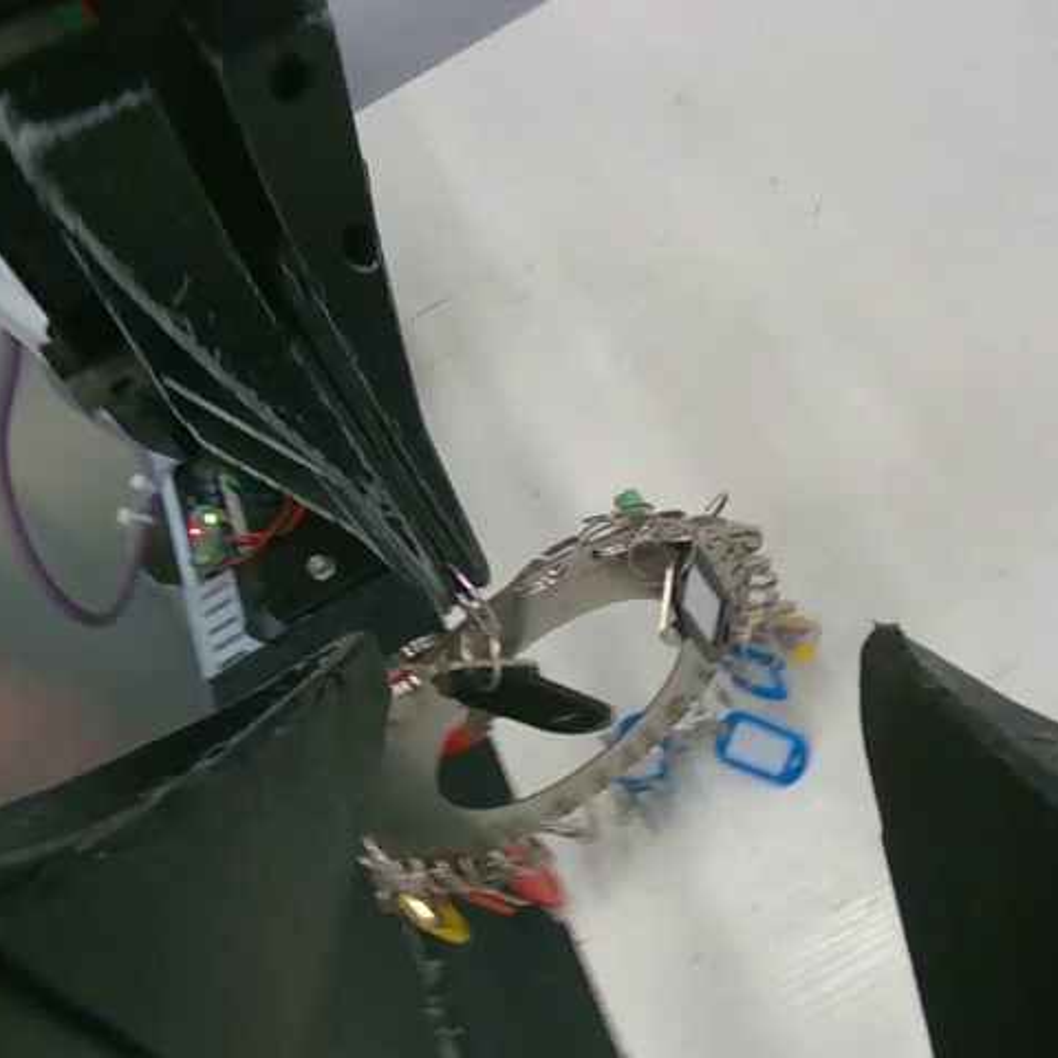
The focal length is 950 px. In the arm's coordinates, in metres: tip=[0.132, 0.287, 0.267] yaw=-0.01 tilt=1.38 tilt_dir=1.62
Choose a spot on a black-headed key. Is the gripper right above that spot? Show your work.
Black-headed key: pixel (530, 699)
Spot straight below the gripper: (805, 880)
Offset right in the picture ≈ -0.045 m
Offset up in the picture ≈ 0.021 m
Picture right, in the arm's axes = (cos(yaw), sin(yaw)) = (cos(-0.01), sin(-0.01)) = (1.000, -0.010)
Picture up, in the arm's axes = (-sin(yaw), cos(yaw)) = (0.010, 1.000)
Move = offset right · picture right + offset up · picture up = -0.045 · (1.000, -0.010) + 0.021 · (0.010, 1.000) = (-0.045, 0.021) m
New position = tip + move = (0.132, 0.287) + (-0.045, 0.021) = (0.087, 0.308) m
Distance to move = √((-0.045)² + 0.021²) = 0.050 m
Lined up (within 0.02 m)? 0.050 ≥ 0.02, so no
